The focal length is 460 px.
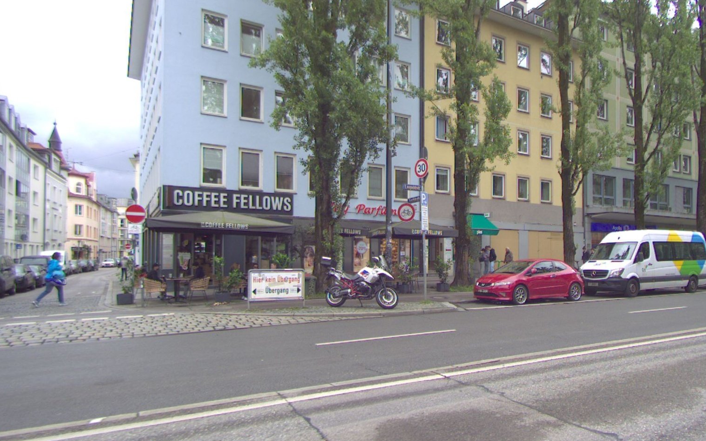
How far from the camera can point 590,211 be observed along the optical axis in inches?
1280

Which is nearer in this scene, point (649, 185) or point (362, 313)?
point (362, 313)

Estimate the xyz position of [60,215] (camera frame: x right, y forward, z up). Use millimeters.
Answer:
(-39277, 65003, 569)

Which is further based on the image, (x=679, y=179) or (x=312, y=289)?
(x=679, y=179)

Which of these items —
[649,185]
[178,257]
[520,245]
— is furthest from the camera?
[520,245]

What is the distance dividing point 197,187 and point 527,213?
20796 mm

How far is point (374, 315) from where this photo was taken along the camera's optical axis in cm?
1109

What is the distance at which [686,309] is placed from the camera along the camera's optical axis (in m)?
11.1

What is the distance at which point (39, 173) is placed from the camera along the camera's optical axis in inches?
2155

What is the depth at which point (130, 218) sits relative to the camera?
49.7ft

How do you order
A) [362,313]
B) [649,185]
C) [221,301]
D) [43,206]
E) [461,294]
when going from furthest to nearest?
[43,206] → [649,185] → [461,294] → [221,301] → [362,313]

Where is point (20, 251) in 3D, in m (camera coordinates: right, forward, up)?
(-32.87, 47.83, -3.05)

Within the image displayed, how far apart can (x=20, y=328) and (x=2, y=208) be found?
38.7 metres

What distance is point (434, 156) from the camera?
2703 centimetres

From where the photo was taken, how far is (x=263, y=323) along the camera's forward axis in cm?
988

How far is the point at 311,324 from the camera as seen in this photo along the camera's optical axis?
9716 mm

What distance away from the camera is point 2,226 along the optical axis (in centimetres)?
4045

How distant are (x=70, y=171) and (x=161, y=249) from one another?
70100 millimetres

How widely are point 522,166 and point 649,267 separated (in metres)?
13.9

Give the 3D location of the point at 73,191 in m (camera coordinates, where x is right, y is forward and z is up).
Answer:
(-45.37, 78.50, 4.42)

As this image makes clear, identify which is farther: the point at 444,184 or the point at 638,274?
the point at 444,184

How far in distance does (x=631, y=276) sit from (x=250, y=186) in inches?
653

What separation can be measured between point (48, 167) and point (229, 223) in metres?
54.6
